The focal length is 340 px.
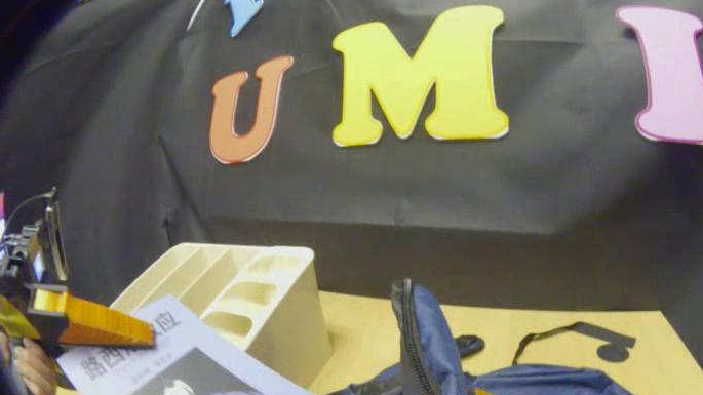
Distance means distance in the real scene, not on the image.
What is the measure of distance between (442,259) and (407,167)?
0.666 feet

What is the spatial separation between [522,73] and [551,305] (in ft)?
1.584

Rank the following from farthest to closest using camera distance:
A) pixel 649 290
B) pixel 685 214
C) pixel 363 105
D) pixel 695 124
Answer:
pixel 363 105
pixel 649 290
pixel 685 214
pixel 695 124

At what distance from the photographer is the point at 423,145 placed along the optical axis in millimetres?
600

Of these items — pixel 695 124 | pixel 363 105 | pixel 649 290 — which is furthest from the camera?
pixel 363 105

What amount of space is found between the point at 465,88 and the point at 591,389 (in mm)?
561

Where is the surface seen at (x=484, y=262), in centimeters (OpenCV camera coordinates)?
(23.4, 12.6, 54.9)

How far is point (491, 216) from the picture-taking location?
0.528 metres

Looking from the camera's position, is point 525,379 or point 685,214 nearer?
point 525,379

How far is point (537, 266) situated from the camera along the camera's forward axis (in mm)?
501

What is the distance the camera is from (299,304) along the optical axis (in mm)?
412

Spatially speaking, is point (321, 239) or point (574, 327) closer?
point (574, 327)

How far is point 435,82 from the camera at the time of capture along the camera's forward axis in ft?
1.898

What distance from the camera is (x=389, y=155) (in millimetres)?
641

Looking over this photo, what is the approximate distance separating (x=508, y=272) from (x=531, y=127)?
0.290 m

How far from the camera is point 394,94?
2.070ft

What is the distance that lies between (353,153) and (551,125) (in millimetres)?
380

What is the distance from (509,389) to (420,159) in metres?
0.454

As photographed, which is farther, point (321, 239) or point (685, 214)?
point (321, 239)

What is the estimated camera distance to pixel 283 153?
79.8 cm

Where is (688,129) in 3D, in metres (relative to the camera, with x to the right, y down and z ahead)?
(0.464, -0.157, 0.304)

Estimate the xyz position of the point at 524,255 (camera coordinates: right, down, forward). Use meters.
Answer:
(0.292, 0.106, 0.508)

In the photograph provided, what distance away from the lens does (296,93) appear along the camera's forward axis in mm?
781
